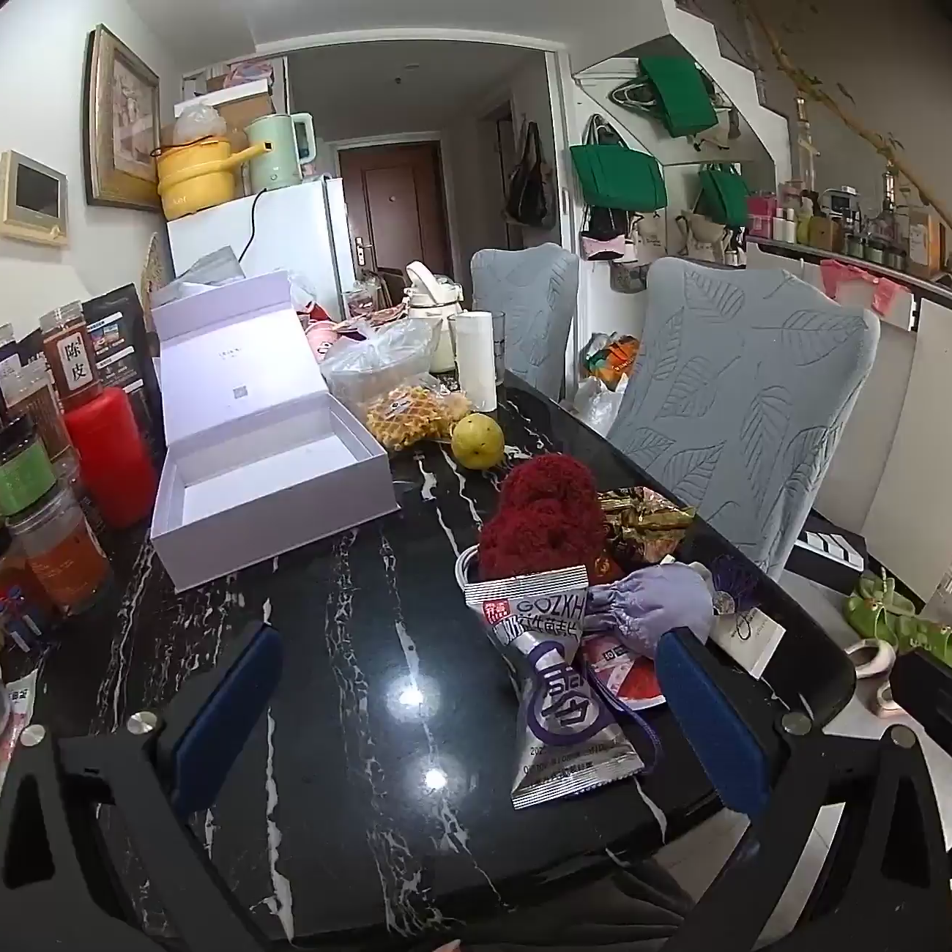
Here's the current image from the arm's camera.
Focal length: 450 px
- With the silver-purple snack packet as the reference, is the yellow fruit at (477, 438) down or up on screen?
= up
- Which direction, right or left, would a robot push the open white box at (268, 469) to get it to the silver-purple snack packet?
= right
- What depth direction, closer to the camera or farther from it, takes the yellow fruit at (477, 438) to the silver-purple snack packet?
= closer
